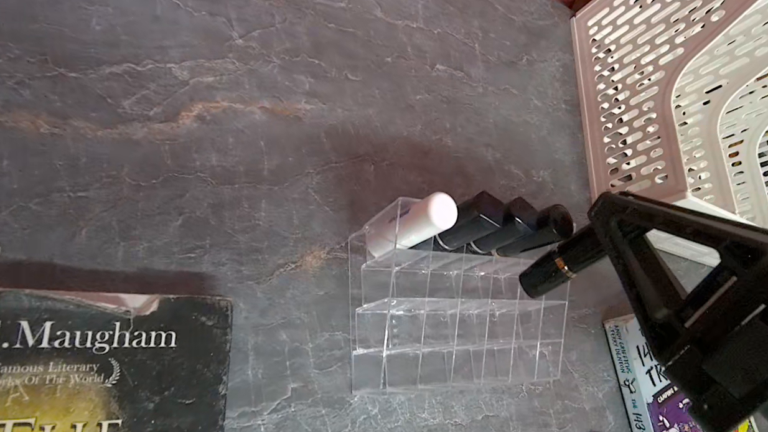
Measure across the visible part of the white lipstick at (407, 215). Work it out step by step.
Actual size: about 2.7 cm
Edges: (401, 198), (417, 244)
Size in the image = sqrt((417 - 401)^2 + (244 - 198)^2) = 49 px
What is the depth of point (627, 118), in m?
0.423
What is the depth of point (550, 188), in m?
0.408
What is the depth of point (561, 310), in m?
0.369
